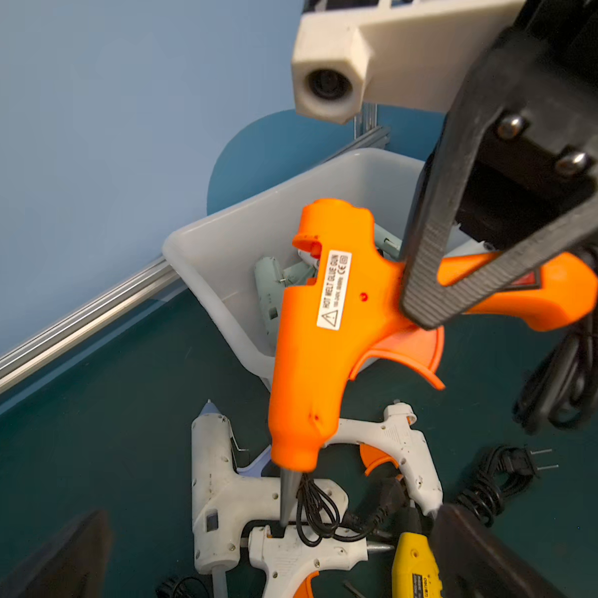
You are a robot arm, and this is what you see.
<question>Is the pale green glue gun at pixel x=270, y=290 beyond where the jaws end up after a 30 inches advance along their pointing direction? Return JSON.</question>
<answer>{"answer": false}</answer>
